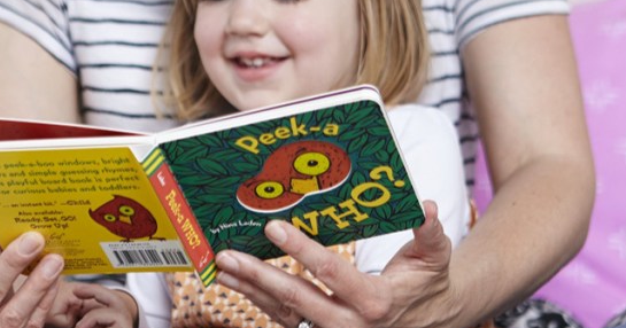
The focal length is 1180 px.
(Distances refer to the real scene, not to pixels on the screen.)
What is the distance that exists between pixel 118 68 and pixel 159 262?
51cm

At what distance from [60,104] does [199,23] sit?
273mm

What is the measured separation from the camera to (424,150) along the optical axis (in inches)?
47.8

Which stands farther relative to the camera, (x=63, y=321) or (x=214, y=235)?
(x=63, y=321)

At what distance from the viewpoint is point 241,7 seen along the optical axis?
4.15 ft

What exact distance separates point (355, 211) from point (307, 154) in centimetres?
7

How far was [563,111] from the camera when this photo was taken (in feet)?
4.45

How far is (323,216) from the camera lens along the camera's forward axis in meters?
0.99

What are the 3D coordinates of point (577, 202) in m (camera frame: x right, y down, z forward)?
(0.28, 0.04, 1.28)

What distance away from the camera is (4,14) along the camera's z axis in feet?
4.75

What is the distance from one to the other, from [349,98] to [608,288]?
0.96 metres

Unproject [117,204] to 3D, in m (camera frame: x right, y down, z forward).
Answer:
(-0.16, 0.03, 0.96)

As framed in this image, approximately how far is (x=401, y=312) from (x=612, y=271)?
0.81 meters

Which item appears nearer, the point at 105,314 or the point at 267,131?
the point at 267,131

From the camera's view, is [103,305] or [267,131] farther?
[103,305]

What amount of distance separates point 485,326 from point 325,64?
332 millimetres

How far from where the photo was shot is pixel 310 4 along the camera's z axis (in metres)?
1.28

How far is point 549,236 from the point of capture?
123 cm

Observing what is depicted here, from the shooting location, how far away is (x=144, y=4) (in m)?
1.49

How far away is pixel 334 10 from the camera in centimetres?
130

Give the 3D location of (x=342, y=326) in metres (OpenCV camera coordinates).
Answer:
(0.02, 0.14, 0.99)
